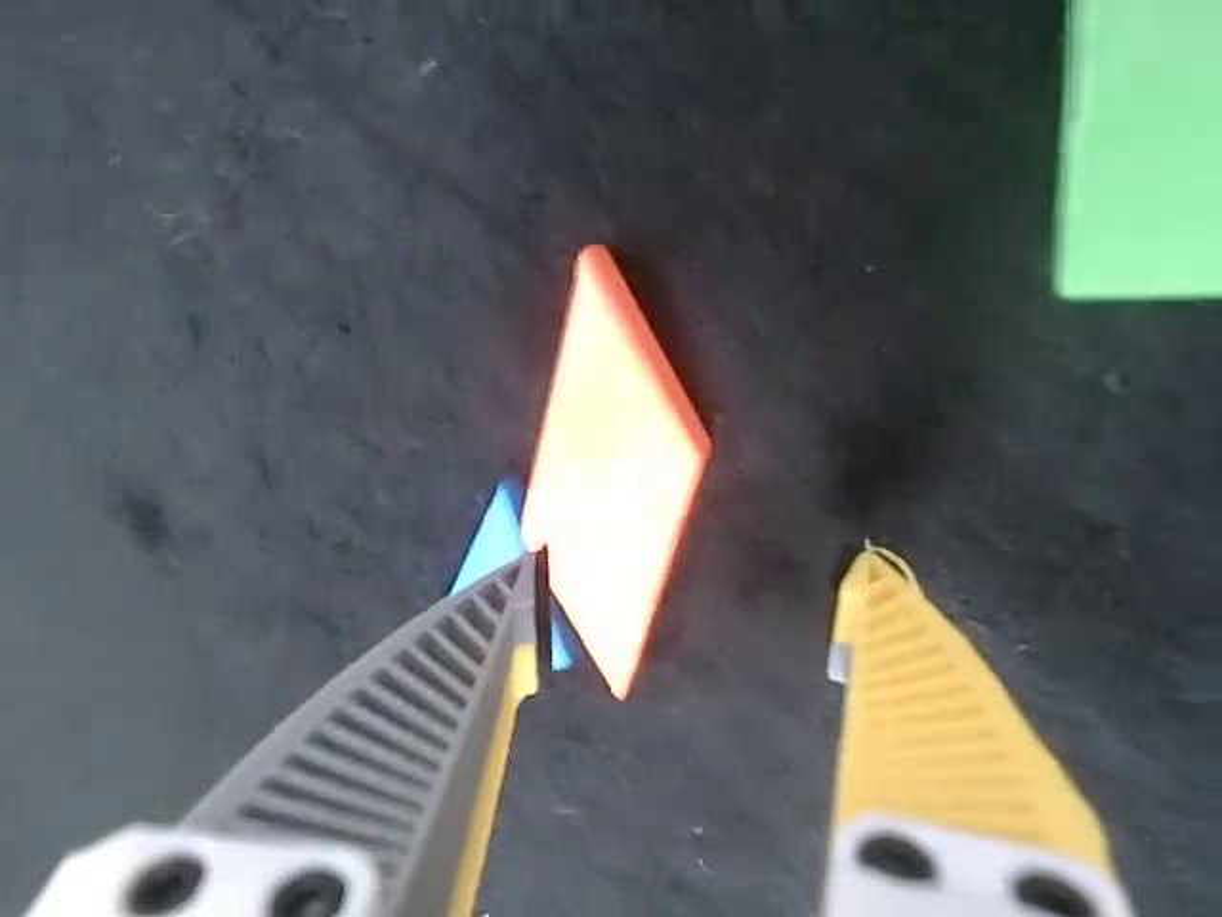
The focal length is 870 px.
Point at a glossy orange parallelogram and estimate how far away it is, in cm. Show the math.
Location: (613, 480)
Edge pixels: (533, 455), (697, 490)
Size in pixels = sqrt((697 - 533)^2 + (490 - 455)^2) = 168 px
Actual size: about 2.7 cm
Depth = focal length * actual size / size in pixels = 870 * 2.7 / 168 = 14.0 cm
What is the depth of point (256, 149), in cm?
13.8
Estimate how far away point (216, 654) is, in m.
0.183
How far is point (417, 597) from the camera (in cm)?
16.1
